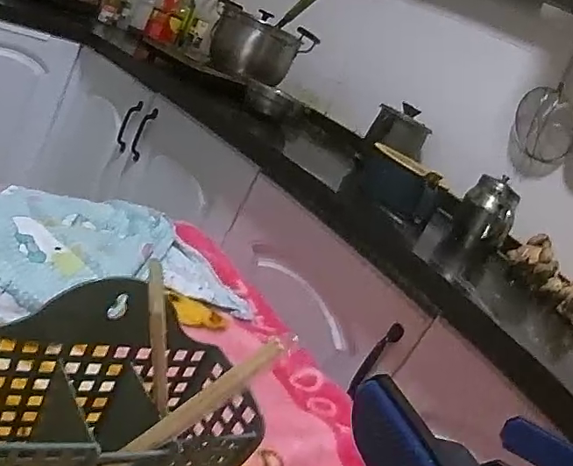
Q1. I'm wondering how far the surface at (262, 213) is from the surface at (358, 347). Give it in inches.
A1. Just about 10.8 inches.

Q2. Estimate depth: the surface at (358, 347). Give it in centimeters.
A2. I'd estimate 72.2 centimeters.

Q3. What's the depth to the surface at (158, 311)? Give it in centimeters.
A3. The camera is 25.4 centimeters from the surface at (158, 311).

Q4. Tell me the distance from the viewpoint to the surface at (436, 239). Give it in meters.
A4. Looks like 0.829 meters.

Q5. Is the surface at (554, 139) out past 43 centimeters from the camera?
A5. Yes

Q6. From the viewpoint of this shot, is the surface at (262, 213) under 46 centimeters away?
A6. No

